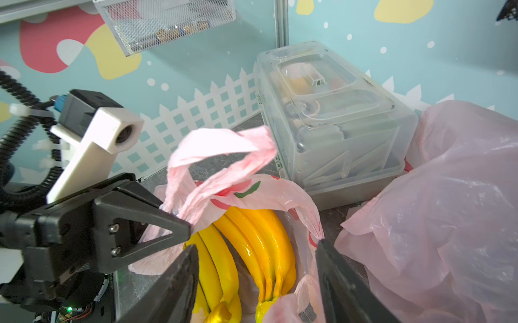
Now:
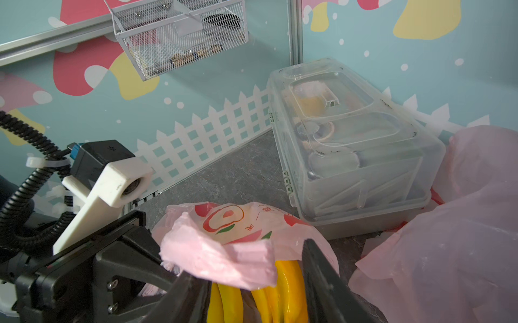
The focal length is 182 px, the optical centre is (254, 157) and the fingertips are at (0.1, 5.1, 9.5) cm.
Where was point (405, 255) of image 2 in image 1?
[384, 210]
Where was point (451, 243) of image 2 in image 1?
[421, 196]
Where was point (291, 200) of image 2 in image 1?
[281, 175]
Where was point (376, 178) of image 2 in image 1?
[358, 149]
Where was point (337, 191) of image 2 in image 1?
[324, 162]
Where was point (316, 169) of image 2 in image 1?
[305, 141]
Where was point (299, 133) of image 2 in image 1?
[289, 111]
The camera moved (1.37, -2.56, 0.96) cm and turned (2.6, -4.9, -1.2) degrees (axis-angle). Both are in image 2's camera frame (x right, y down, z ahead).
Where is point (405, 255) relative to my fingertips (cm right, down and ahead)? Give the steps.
Same point in image 1: (384, 210)
Lens distortion: small, but non-square pixels can throw off triangulation
Depth by eye ~ 20.8 cm
Right of the camera ~ 17.4 cm
Down from the camera ~ 10.6 cm
Offset = (right, down, depth) - fingertips = (17.4, 10.6, 20.8) - (0.1, 5.1, 9.5) = (17.3, 5.5, 11.3) cm
Would closing now pinch that exact spot? no
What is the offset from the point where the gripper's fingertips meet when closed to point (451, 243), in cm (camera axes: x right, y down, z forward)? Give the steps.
Same point in image 1: (421, 196)
Lens distortion: small, but non-square pixels can throw off triangulation
Depth by eye ~ 18.9 cm
Right of the camera ~ 20.5 cm
Down from the camera ~ 8.5 cm
Offset = (right, down, depth) - fingertips = (20.5, 8.5, 18.9) - (0.1, 5.1, 9.5) = (20.4, 3.4, 9.4) cm
Would closing now pinch that exact spot? no
